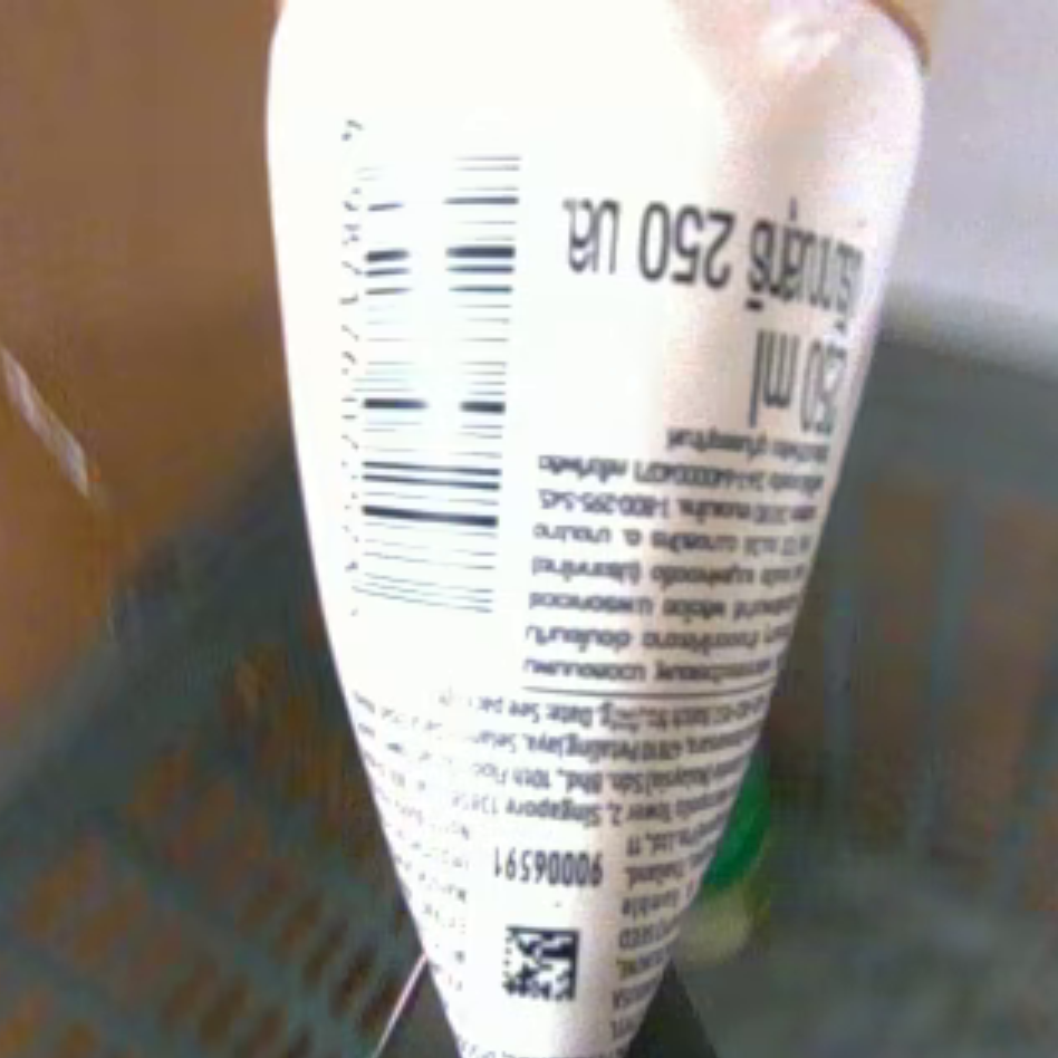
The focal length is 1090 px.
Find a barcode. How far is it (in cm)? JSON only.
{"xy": [433, 205], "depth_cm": 6.5}
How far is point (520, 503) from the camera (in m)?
0.068
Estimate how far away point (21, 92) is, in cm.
29.8
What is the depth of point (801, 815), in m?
0.454
